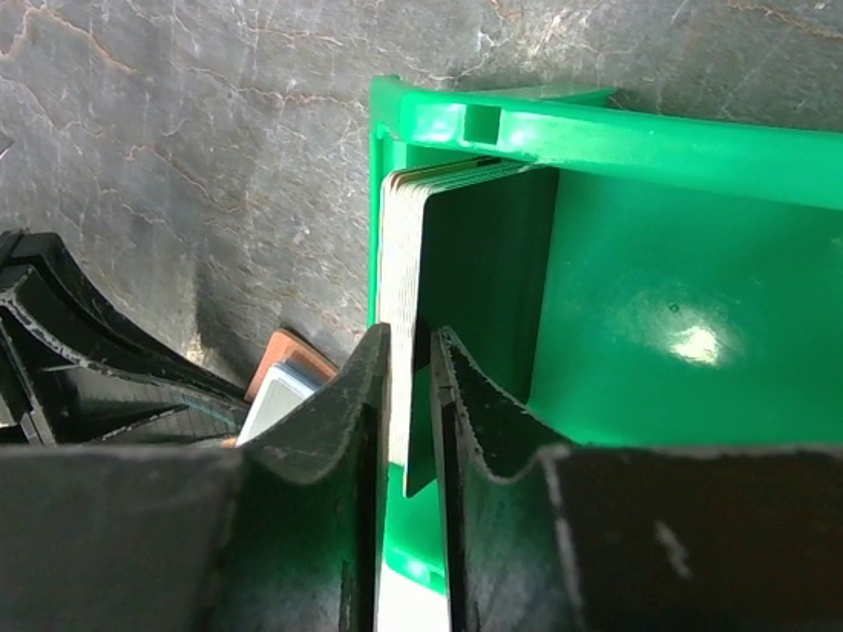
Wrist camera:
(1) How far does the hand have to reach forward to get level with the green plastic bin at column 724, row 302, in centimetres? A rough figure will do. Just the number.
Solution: 2
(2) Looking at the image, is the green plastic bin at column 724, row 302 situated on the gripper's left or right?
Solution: right
